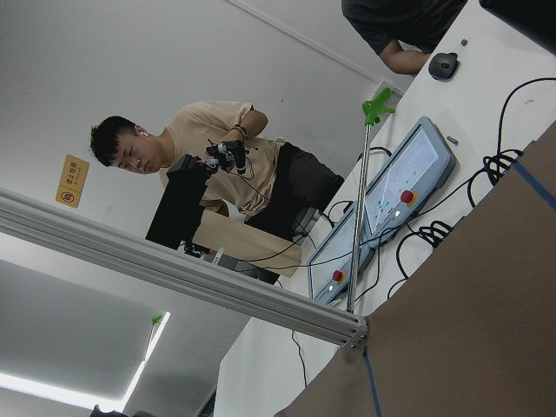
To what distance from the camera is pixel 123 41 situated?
227.3 cm

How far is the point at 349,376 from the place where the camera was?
746mm

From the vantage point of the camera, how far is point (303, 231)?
1.800m

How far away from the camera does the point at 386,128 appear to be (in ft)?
4.074

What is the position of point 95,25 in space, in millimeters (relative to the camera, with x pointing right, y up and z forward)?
(-1017, 1010, 2227)

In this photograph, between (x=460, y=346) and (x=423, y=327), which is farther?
(x=423, y=327)

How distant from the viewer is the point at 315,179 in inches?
60.64

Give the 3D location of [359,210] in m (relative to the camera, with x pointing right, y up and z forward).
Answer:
(0.213, -0.009, 1.065)

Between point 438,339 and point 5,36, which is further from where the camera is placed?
point 5,36

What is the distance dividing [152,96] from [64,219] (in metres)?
2.019

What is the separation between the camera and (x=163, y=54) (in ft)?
7.586

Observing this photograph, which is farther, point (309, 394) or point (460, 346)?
point (309, 394)

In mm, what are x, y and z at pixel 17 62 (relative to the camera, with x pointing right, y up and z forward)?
(-1518, 844, 2323)

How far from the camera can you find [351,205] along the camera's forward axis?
3.865 feet

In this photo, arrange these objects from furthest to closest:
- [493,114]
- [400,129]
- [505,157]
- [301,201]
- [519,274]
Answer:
[301,201]
[400,129]
[493,114]
[505,157]
[519,274]

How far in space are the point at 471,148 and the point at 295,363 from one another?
78.3cm

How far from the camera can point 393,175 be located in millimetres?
1033

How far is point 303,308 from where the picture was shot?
27.57 inches

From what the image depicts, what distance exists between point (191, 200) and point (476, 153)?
2.851 ft

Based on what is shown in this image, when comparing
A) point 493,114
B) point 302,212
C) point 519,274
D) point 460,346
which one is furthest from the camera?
point 302,212

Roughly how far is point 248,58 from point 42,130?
1398mm

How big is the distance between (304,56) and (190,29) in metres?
0.659

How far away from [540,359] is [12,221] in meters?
0.707
